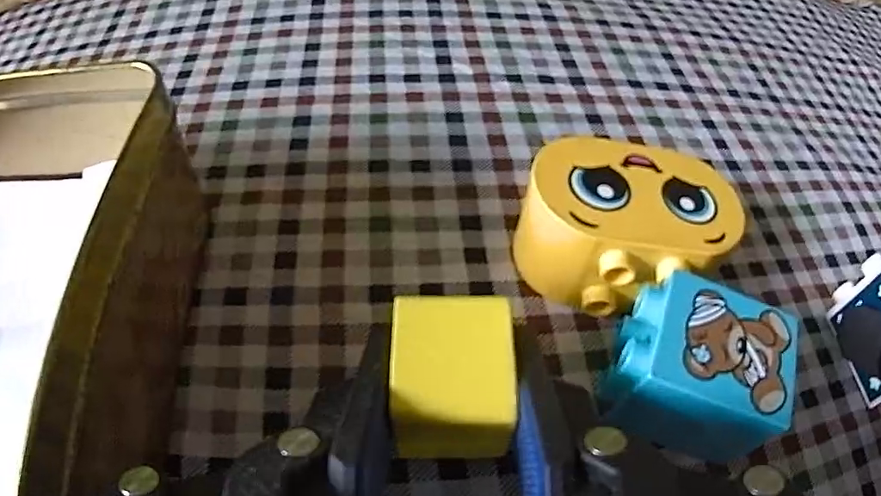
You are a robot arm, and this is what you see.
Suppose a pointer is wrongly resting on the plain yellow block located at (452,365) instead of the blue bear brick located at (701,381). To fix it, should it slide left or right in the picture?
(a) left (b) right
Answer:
(b) right
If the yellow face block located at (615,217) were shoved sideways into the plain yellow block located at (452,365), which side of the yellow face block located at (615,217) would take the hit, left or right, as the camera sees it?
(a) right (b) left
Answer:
(b) left
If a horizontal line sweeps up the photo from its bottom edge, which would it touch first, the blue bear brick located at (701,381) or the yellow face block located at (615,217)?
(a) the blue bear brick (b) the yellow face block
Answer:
(a) the blue bear brick
